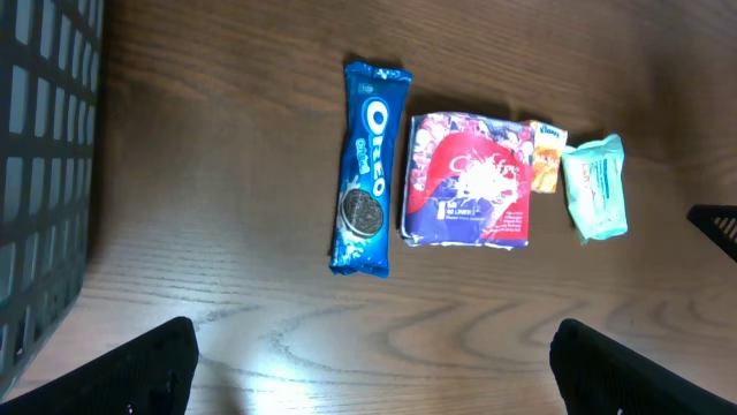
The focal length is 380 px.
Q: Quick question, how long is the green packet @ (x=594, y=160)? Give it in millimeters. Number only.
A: 115
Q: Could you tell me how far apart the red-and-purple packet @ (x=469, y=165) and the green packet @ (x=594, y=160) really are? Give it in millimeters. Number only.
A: 189
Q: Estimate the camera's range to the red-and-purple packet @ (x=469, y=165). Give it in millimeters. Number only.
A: 341
